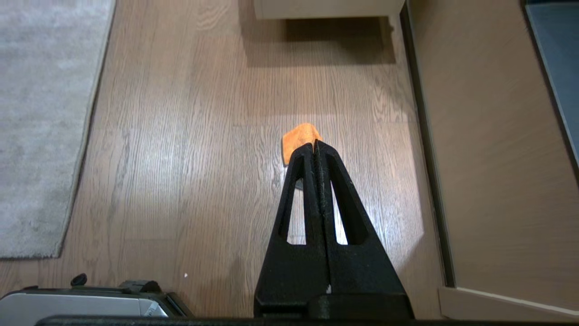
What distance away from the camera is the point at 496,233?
48.3 centimetres

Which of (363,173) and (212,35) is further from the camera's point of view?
(212,35)

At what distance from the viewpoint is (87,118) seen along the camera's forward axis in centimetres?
78.8

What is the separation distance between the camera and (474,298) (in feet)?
1.67

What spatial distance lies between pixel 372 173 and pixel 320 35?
1.480 feet

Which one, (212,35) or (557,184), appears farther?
(212,35)

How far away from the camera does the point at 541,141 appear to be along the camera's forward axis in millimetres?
395

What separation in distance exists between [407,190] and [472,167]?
0.633ft

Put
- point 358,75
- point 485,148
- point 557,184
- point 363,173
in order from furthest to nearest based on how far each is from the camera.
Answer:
point 358,75
point 363,173
point 485,148
point 557,184

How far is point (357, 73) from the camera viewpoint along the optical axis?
83.0cm

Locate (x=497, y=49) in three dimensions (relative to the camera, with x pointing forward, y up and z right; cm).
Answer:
(48.0, 19.4, 36.2)

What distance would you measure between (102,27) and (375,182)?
36.93 inches

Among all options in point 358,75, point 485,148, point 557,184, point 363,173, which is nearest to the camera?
point 557,184

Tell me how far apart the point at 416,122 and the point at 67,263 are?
958 millimetres

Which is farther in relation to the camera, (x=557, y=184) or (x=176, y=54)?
(x=176, y=54)

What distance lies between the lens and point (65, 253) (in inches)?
27.19

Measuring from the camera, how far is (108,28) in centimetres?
88.4

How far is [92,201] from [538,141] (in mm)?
926

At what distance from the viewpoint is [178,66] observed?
844mm

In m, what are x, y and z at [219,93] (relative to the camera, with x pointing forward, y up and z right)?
(0.814, 0.195, -0.191)

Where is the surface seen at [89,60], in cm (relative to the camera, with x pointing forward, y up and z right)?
(84.9, 30.4, -58.5)

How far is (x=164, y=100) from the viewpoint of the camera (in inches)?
31.88

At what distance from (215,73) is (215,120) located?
151mm
